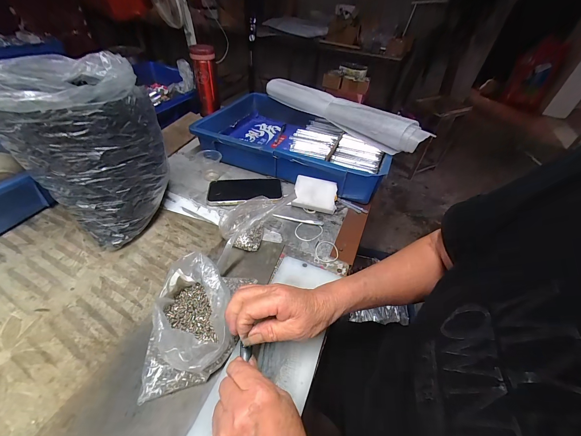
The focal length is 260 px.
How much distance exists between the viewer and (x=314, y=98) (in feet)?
1.94

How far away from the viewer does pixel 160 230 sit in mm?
436

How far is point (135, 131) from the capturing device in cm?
35.1

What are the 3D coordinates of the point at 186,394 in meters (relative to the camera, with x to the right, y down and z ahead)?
(-0.109, 0.186, 0.272)

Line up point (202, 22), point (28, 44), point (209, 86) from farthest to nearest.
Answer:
1. point (202, 22)
2. point (28, 44)
3. point (209, 86)

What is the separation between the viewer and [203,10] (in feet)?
5.45

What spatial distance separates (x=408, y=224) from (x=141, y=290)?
4.421ft

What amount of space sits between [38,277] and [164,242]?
0.16 metres

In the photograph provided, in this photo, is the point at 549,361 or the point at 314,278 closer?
the point at 549,361

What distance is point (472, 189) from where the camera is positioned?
65.14 inches

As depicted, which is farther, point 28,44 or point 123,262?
point 28,44

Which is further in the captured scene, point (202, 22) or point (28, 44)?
point (202, 22)

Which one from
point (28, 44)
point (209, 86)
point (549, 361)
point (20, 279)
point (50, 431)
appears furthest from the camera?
point (28, 44)

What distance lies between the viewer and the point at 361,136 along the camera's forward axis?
544 millimetres

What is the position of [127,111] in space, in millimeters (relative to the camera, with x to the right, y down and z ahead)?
(-210, -137, 332)

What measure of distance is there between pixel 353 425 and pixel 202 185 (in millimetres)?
466

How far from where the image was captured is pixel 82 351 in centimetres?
29.5

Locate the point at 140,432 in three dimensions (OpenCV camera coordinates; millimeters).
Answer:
(-144, 207, 249)

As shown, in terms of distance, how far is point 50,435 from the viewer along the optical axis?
242 millimetres

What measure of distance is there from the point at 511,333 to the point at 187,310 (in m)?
0.32

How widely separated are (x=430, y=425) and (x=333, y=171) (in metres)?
0.38

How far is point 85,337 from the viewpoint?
0.30 m

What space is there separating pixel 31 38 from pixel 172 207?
158.3 cm
